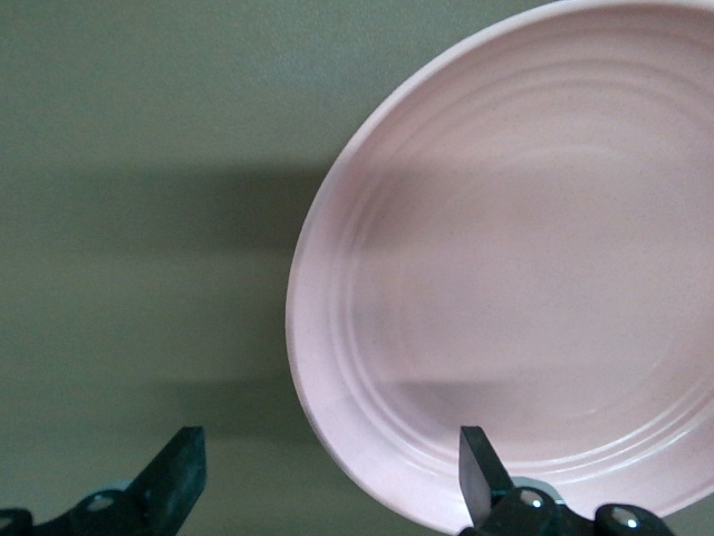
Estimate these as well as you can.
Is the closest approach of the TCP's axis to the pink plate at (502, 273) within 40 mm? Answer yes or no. No
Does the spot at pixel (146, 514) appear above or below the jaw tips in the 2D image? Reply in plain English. In the 2D image, the spot at pixel (146, 514) is below the jaw tips.
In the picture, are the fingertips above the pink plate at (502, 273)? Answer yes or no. No.
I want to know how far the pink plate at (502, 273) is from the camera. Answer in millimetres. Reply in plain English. The camera is separated from the pink plate at (502, 273) by 160 mm.
